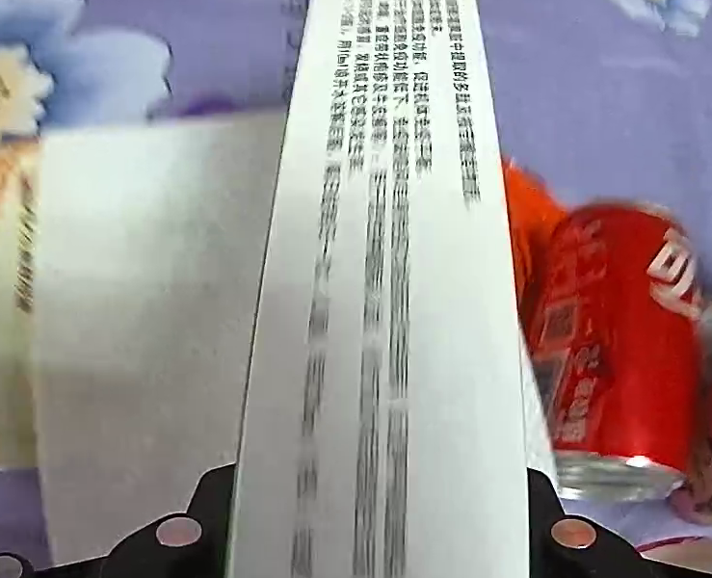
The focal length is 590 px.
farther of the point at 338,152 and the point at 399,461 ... the point at 338,152
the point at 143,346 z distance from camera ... 15.3 centimetres
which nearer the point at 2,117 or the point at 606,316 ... the point at 606,316
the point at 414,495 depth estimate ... 7.6 centimetres
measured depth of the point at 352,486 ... 7.7 centimetres
